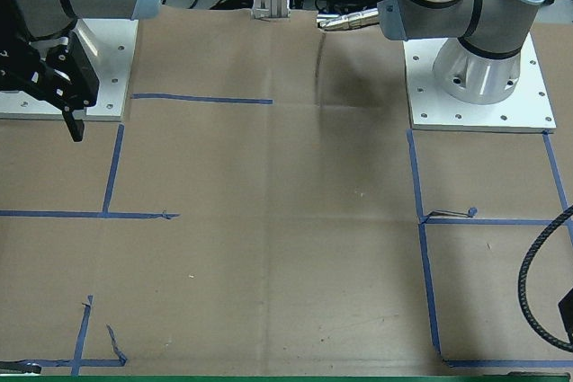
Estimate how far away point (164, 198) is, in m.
0.986
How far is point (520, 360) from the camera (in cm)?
87.4
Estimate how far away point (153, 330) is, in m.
0.871
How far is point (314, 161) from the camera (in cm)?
103.5
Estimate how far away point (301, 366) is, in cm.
85.3
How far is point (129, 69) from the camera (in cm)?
110.1
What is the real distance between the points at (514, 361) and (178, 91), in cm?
71.3
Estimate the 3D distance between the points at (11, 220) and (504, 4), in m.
0.812
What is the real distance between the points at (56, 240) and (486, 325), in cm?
64.7
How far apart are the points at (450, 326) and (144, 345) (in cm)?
43.0
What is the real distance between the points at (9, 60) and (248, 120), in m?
0.602
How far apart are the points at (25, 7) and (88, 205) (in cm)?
30.4
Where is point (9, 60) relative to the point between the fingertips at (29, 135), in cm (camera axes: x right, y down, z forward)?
2.3, -4.0, -8.5
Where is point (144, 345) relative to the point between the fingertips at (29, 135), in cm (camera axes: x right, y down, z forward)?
3.0, 22.8, 28.0
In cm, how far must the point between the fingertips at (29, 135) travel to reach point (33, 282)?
37.7
